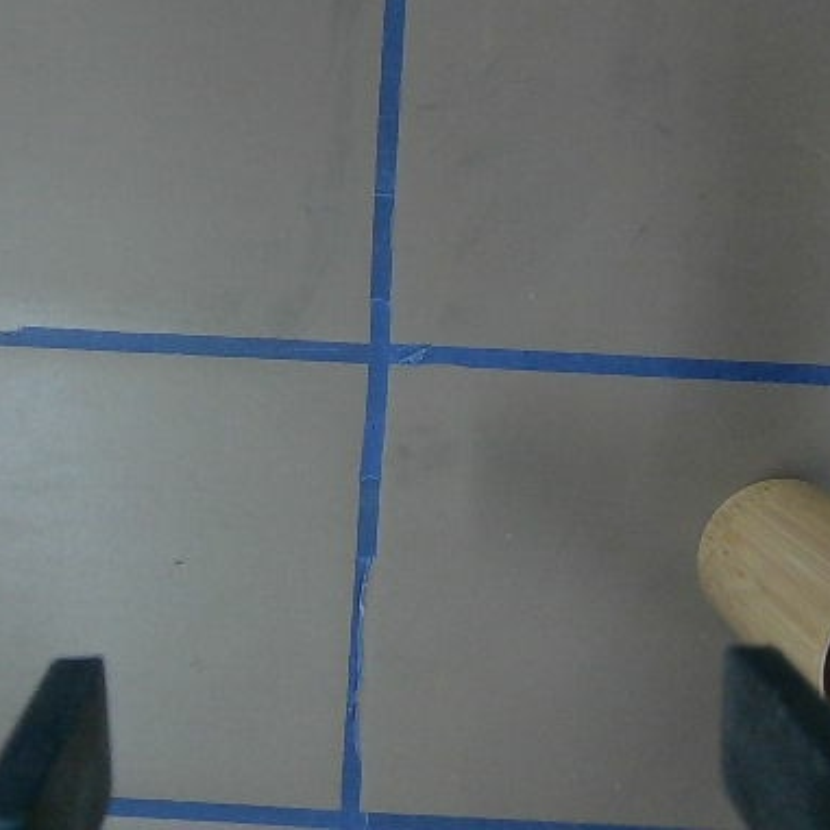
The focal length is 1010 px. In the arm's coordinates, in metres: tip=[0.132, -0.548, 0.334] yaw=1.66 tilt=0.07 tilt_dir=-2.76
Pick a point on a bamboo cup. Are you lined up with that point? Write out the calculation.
Bamboo cup: pixel (791, 558)
Going straight down, the gripper lands at: (375, 409)
Offset right in the image ≈ 0.170 m
Offset up in the image ≈ -0.055 m
Image right, in the arm's axes = (cos(yaw), sin(yaw)) = (cos(1.66), sin(1.66)) = (-0.089, 0.996)
Image up, in the arm's axes = (-sin(yaw), cos(yaw)) = (-0.996, -0.089)
Move = offset right × image right + offset up × image up = 0.170 × (-0.089, 0.996) + (-0.055) × (-0.996, -0.089) = (0.040, 0.174) m
Target = tip + move = (0.132, -0.548) + (0.040, 0.174) = (0.172, -0.374) m
Length of the move = √(0.040² + 0.174²) = 0.179 m
Lined up (within 0.02 m)? 0.179 ≥ 0.02, so no
